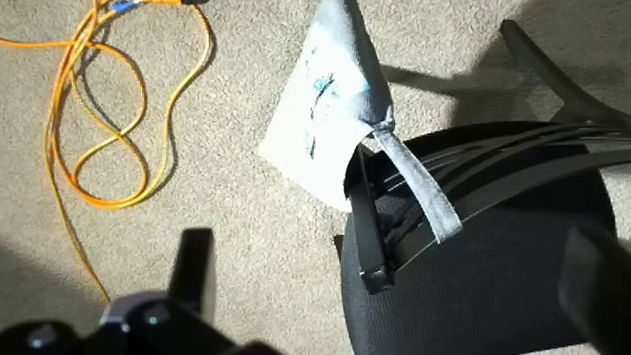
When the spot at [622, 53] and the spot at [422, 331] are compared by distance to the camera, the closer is the spot at [422, 331].
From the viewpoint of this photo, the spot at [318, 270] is one hundred forty-eight centimetres away.
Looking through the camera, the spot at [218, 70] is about one hundred thirty-one centimetres away.
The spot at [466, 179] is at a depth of seventy-seven centimetres.
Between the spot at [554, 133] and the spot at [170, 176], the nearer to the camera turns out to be the spot at [554, 133].
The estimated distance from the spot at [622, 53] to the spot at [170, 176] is ninety-five centimetres.
